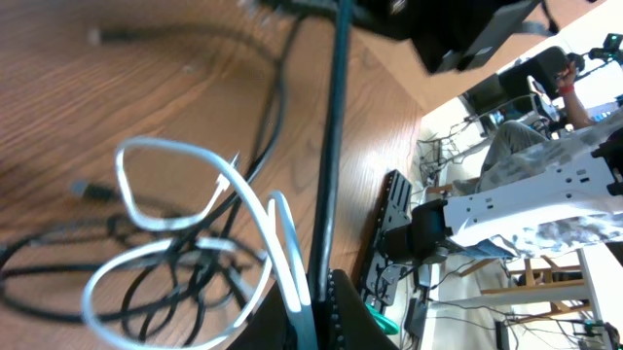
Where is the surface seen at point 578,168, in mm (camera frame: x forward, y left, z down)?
(359, -304, -8)

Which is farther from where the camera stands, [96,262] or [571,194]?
[571,194]

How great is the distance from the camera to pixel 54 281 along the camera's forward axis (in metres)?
0.299

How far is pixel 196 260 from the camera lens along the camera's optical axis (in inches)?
15.31

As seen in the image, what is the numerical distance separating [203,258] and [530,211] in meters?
0.408

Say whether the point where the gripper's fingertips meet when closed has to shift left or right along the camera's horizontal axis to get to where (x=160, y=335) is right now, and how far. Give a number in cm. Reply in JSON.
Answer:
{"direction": "left", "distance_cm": 16.4}

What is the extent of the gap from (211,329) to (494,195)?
1.310 feet

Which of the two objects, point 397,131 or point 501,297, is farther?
point 501,297

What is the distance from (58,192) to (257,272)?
246 millimetres

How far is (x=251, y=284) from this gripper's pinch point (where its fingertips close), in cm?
35.4

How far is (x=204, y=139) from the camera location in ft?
1.516

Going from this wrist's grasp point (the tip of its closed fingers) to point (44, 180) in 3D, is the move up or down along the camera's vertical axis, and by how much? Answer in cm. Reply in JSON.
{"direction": "up", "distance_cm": 2.9}

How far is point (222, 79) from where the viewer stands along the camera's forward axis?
0.527 meters

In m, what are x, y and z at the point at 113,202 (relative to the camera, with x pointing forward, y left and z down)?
(0.357, 0.228, 0.031)

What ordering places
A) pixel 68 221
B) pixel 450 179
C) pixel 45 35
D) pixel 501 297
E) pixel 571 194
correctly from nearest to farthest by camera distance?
pixel 68 221
pixel 571 194
pixel 45 35
pixel 501 297
pixel 450 179

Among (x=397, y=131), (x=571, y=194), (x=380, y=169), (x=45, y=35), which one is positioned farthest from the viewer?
(x=397, y=131)

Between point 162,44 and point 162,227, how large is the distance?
0.287m

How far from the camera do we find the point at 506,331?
218.9cm

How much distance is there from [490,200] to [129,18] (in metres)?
0.577

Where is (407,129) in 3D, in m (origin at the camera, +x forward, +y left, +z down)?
(0.866, -0.256, -0.125)

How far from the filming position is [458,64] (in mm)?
150

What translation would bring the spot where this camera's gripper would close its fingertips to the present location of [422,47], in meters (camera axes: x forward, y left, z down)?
(0.057, -0.054, -0.096)

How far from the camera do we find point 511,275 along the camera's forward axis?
2677 mm

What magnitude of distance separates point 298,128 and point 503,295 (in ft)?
5.832

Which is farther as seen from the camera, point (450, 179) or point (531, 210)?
point (450, 179)

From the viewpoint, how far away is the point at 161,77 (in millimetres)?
456

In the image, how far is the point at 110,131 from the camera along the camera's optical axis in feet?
1.261
